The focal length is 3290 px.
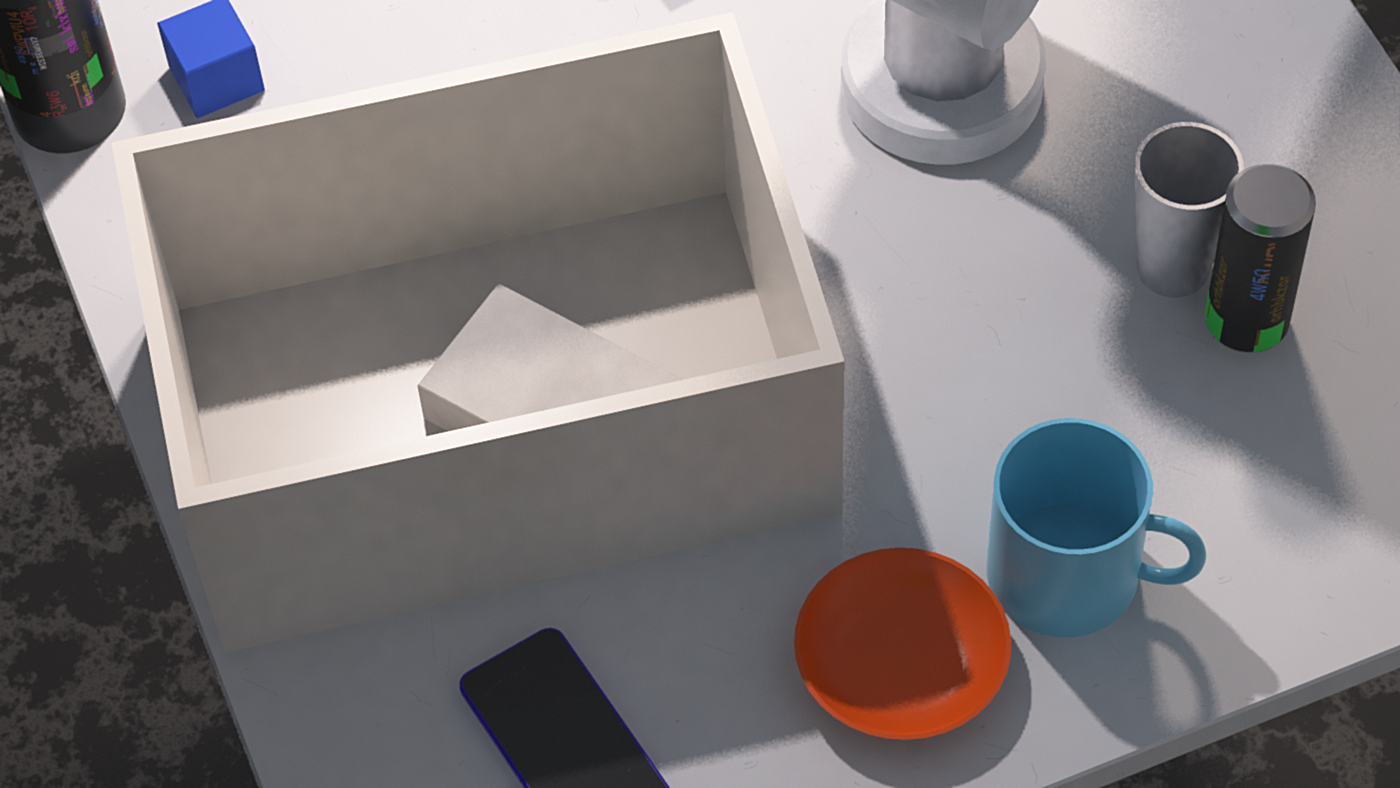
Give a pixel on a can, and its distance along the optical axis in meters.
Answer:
(1259, 257), 1.960 meters

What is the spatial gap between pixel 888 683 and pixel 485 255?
39.8cm

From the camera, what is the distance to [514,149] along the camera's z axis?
6.673 feet

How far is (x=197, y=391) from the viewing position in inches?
80.93

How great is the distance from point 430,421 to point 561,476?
0.585 feet

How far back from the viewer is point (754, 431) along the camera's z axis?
189.4 centimetres

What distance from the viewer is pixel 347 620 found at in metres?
1.96

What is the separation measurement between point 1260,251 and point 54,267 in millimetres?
1598

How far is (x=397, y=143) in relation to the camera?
2001 mm

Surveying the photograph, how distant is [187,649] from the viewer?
3.00 m

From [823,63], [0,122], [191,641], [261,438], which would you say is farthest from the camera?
[0,122]

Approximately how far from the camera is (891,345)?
206.2cm

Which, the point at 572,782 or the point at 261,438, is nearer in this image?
the point at 572,782

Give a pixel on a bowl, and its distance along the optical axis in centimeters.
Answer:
(902, 643), 194.5 centimeters

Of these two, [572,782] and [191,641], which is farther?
[191,641]

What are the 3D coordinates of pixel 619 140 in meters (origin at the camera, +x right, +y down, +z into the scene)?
(-0.050, -0.158, 2.052)

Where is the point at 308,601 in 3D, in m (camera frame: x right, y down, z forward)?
(-0.230, 0.122, 1.933)

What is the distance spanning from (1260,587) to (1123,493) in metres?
0.10

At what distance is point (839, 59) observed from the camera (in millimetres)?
2184
